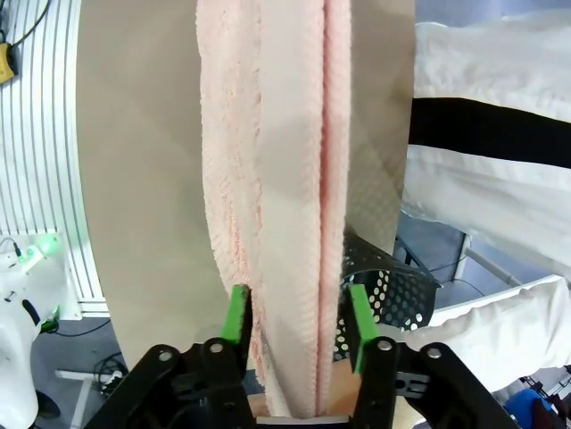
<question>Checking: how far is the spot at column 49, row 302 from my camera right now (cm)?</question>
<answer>56.9</answer>
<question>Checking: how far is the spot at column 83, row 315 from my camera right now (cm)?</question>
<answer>69.3</answer>
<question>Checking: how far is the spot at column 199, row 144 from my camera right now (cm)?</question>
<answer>50.3</answer>
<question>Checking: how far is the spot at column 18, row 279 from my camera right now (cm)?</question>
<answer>51.1</answer>
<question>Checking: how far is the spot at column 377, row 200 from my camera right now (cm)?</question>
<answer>61.2</answer>
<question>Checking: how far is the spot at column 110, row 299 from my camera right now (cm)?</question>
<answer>55.8</answer>
